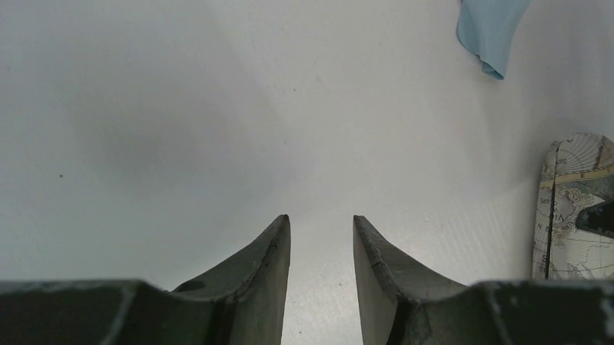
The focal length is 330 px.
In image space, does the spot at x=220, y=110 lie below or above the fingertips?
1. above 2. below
1
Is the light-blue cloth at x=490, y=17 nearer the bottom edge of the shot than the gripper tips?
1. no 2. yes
1
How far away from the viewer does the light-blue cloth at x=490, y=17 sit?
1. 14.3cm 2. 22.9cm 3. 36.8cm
2
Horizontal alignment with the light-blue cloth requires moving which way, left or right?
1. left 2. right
2
